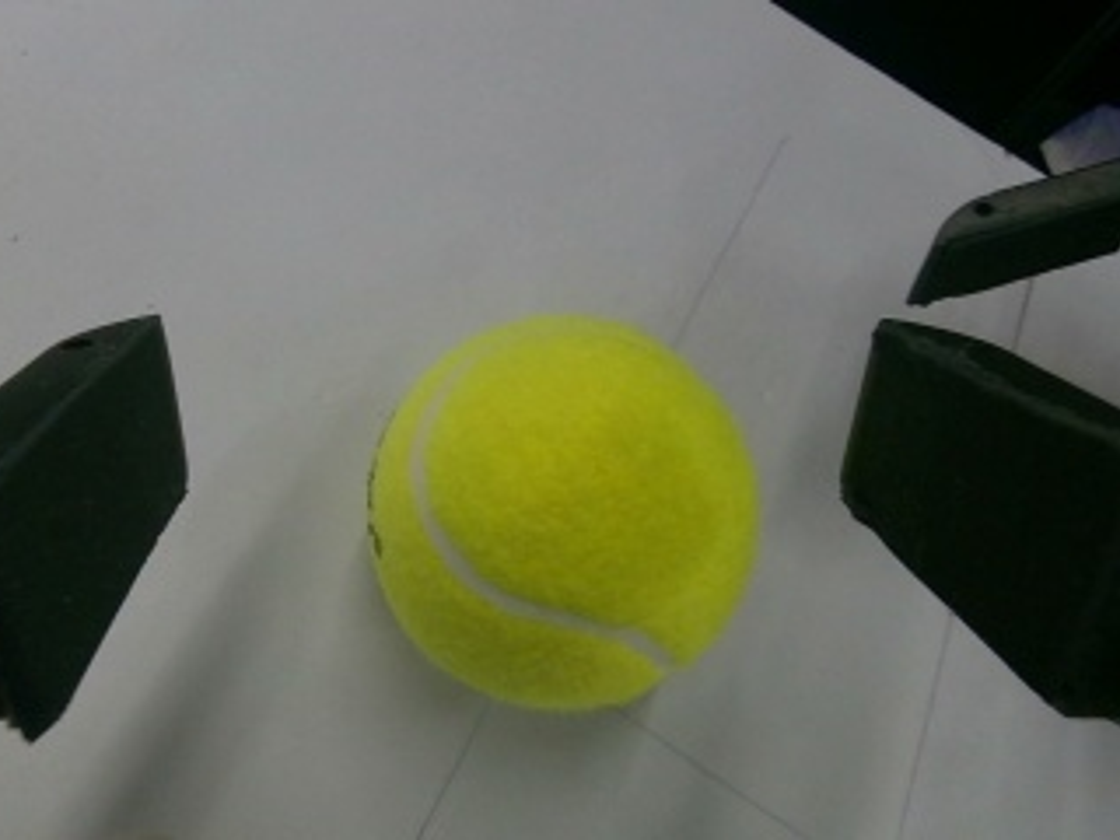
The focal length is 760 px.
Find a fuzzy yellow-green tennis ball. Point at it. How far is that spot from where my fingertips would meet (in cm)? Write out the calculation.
Where the fingertips would meet: at (499, 387), depth ≈ 10.8 cm
Fuzzy yellow-green tennis ball: at (561, 498), depth ≈ 10.4 cm
Ahead = object depth − fingertip depth = 10.4 − 10.8 = -0.4 cm
Right of the fingertips ≈ 0.8 cm
Down from the fingertips ≈ 1.5 cm
Straight-line distance = √(ahead² + right² + down²) = √((-0.4)² + 0.8² + 1.5²) = 1.7 cm
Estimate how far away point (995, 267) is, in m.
0.155
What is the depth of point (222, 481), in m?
0.154
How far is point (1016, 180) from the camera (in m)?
0.273
